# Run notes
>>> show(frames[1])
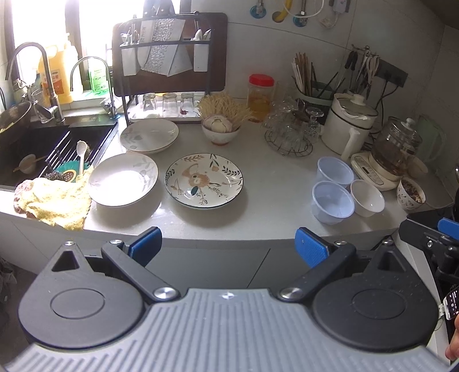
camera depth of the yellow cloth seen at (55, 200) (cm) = 41.0
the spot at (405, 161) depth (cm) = 51.2
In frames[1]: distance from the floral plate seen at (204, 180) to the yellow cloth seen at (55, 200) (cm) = 39.9
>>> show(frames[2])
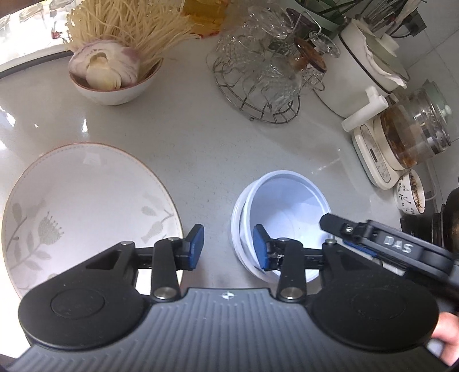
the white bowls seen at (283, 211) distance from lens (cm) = 23.1
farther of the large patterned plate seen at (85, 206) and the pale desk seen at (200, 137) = pale desk
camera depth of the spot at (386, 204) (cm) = 40.7
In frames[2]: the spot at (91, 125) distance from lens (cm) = 22.1
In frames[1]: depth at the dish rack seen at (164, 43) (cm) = 50.8
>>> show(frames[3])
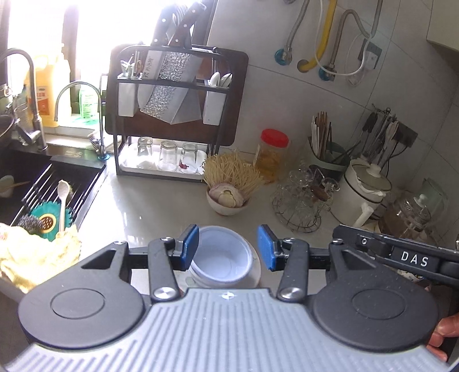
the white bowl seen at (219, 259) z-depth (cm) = 40.9
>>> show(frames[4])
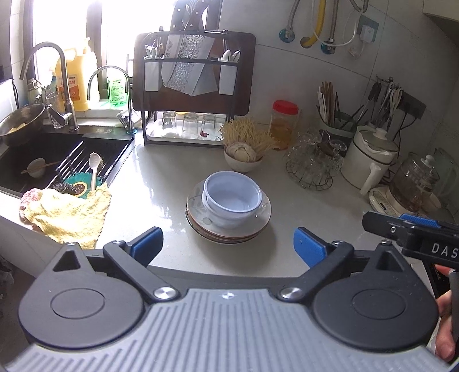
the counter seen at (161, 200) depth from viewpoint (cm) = 50.8
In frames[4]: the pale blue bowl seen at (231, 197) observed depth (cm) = 48.4
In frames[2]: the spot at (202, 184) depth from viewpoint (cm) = 25.5
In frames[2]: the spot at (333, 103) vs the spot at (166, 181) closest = spot at (166, 181)
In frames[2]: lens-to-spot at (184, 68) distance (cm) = 30.2
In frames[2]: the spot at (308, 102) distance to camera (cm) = 39.2
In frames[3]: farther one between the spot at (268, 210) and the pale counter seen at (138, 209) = spot at (268, 210)
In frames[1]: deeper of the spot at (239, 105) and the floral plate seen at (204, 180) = spot at (239, 105)
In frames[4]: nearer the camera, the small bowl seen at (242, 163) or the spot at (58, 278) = spot at (58, 278)
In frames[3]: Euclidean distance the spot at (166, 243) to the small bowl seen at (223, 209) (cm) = 41.5
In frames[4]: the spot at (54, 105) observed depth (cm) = 63.2
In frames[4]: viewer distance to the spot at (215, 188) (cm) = 46.5
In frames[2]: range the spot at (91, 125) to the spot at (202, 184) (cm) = 16.2
